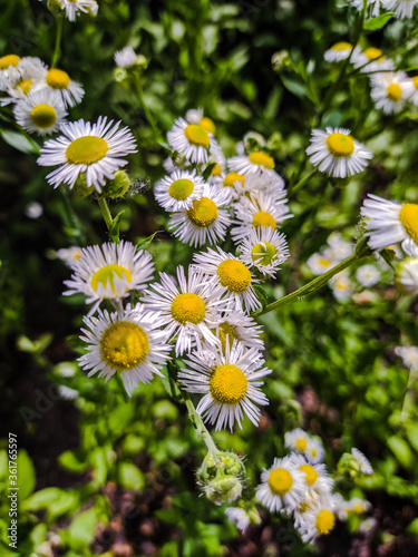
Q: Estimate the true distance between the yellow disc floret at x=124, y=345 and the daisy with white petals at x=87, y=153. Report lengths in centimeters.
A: 3.5 cm.
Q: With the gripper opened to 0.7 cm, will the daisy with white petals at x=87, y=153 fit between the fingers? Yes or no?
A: No.
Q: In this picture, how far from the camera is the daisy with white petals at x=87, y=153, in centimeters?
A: 10.6 cm.
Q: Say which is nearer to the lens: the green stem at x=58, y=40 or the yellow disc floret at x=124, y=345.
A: The yellow disc floret.
